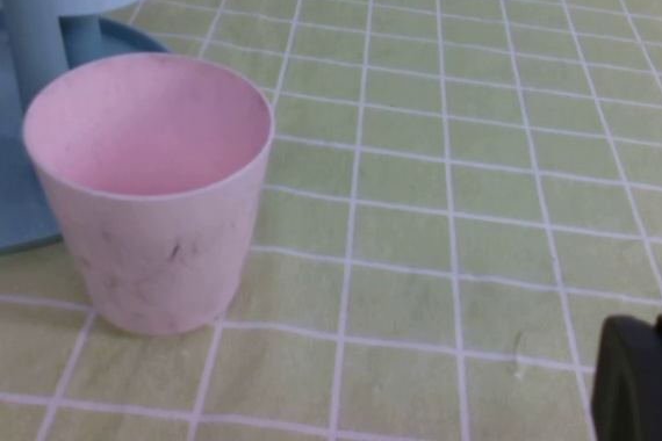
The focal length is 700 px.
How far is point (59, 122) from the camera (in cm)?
24.1
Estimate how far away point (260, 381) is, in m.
0.264
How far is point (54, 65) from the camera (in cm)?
28.4
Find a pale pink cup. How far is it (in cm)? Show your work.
Position in the image: (148, 145)
Endpoints: (119, 57), (224, 310)
Size in the image = √((224 - 119)² + (310 - 57)²) = 274 px
Actual size ≈ 10.4 cm
Depth = focal length × actual size / size in the image = 700 × 10.4 / 274 = 26.6 cm
